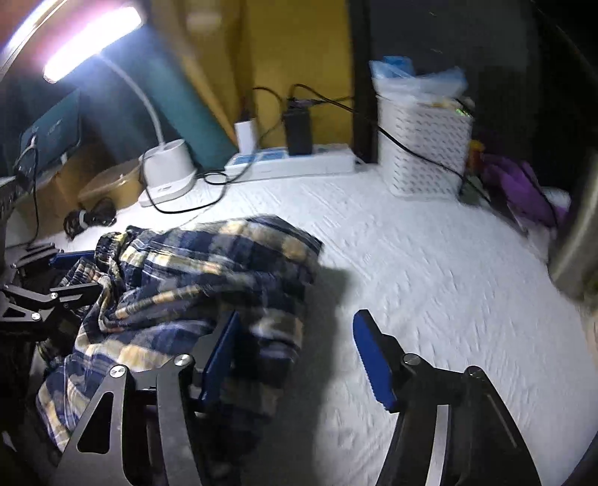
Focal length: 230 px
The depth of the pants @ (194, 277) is 12.4 centimetres.
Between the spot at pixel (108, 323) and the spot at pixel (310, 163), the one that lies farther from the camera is the spot at pixel (310, 163).
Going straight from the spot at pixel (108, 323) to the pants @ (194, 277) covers 7.9 centimetres.
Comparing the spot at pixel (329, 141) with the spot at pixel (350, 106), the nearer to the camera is the spot at pixel (350, 106).
